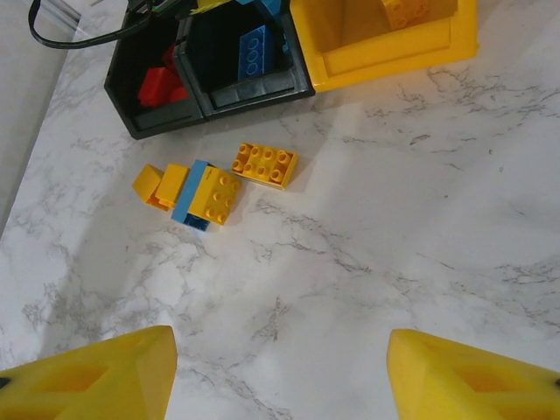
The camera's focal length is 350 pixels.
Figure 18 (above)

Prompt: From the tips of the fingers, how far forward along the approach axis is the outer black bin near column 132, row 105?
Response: 347 millimetres.

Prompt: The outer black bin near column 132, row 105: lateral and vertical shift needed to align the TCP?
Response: 178 millimetres left, 19 millimetres up.

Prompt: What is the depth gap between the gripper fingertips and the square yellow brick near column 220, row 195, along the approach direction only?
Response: 226 millimetres.

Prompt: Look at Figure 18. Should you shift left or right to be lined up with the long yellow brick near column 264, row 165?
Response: Left.

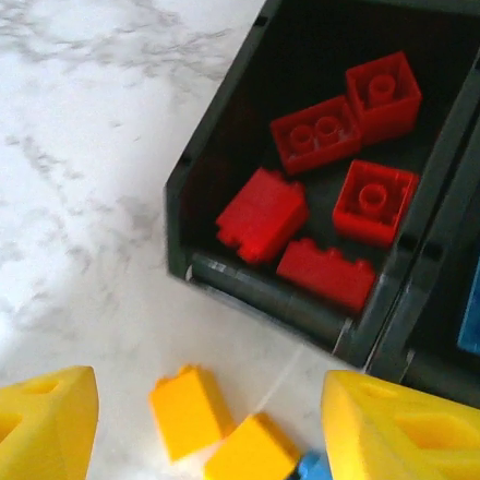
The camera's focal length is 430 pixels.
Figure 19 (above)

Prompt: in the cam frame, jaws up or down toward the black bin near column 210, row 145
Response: Up.

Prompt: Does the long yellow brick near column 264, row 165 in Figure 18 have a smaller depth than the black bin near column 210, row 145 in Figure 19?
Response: No.

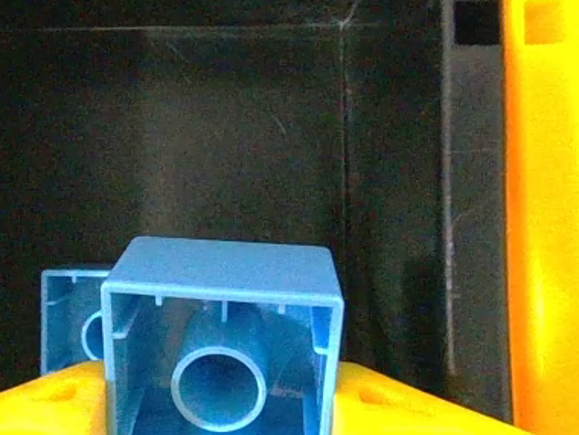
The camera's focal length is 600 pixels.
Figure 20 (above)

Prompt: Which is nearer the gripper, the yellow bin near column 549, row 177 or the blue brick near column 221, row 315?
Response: The blue brick.

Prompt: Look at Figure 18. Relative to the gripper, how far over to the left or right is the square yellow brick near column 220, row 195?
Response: 58 millimetres left.

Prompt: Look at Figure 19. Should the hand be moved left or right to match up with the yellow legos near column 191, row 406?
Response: Left.

